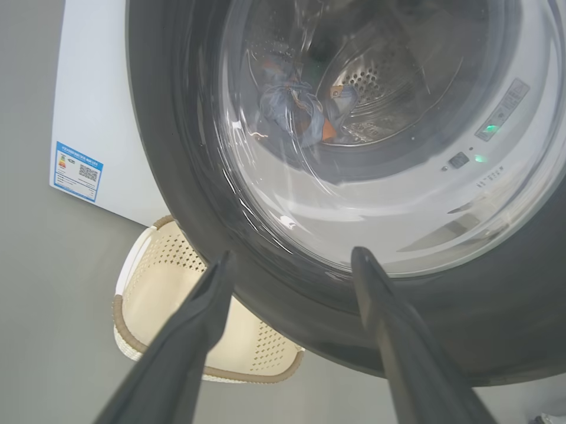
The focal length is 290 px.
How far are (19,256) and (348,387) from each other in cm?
63.3

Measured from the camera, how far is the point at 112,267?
1.620 feet

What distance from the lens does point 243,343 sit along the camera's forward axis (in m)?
0.546

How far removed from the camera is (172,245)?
0.510 meters

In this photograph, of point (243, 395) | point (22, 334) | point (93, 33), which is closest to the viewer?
point (93, 33)

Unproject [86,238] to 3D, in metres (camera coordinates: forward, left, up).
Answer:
(0.491, 0.320, -0.044)

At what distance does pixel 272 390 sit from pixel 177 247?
307 mm

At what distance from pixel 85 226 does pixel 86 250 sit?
0.044 m

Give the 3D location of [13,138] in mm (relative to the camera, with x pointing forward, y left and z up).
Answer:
(503, 460, 126)

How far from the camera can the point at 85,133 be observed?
399 millimetres

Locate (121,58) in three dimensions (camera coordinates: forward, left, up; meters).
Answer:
(0.323, 0.178, 0.170)

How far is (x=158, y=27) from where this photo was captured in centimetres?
27.8

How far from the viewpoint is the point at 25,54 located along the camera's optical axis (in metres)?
0.593

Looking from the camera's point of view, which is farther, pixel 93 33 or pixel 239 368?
pixel 239 368

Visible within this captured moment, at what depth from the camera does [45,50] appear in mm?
621

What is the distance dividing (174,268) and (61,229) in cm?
18.6

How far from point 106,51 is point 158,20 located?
89mm

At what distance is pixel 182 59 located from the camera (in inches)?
11.49

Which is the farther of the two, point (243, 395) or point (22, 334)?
point (243, 395)

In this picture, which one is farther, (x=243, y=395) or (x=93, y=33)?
(x=243, y=395)

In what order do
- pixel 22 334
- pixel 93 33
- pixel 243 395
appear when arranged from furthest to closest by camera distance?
pixel 243 395 > pixel 22 334 > pixel 93 33

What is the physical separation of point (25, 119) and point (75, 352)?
418mm

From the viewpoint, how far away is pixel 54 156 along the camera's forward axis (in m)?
0.432
